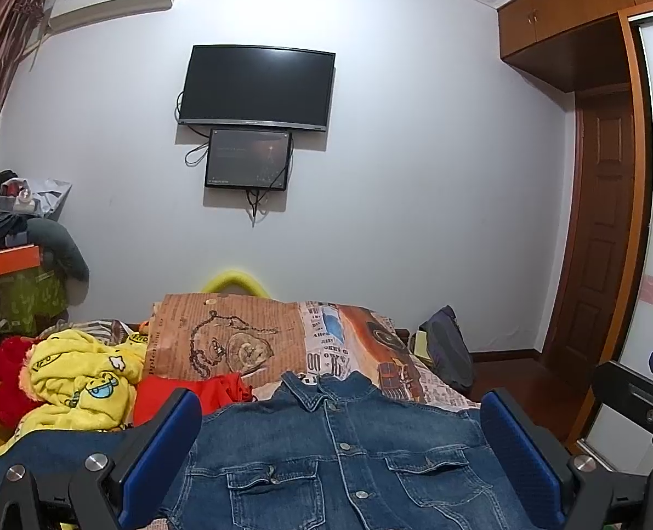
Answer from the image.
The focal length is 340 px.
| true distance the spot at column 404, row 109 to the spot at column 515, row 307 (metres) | 1.44 |
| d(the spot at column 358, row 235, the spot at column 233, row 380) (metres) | 1.20 |
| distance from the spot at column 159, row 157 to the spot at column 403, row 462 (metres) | 1.63 |
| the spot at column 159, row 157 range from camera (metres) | 1.47 |
